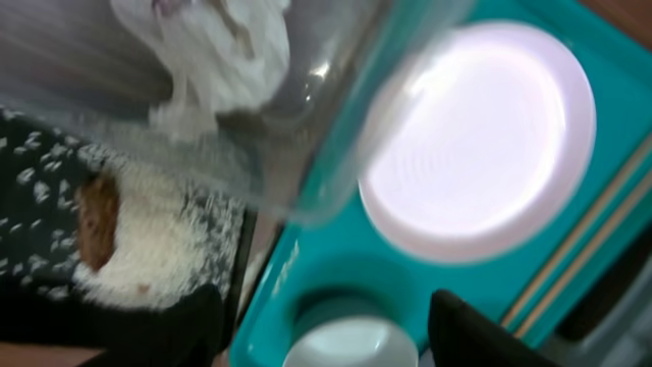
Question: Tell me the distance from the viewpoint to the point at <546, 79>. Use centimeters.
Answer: 24 centimeters

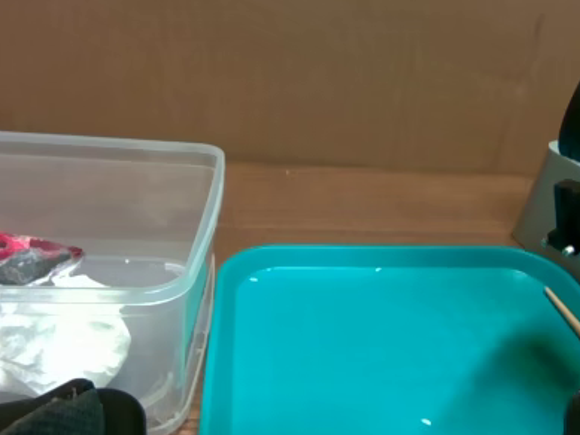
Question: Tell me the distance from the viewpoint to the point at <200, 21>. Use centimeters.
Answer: 54 centimeters

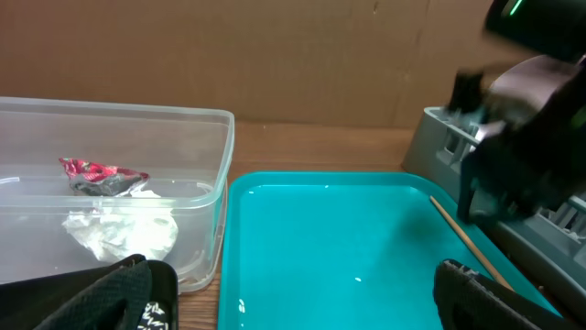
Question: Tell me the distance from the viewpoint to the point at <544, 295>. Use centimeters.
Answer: 30 centimeters

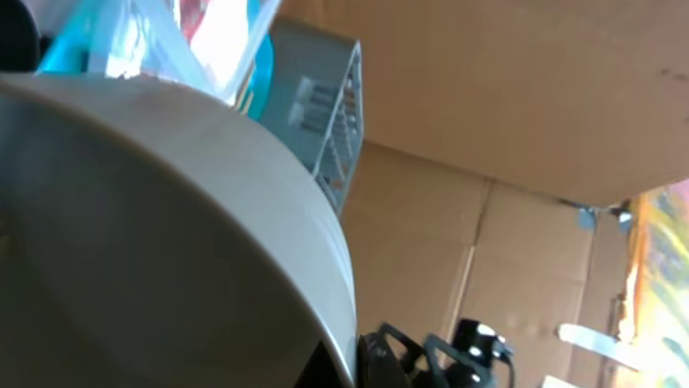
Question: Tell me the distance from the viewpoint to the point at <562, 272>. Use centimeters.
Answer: 116 centimeters

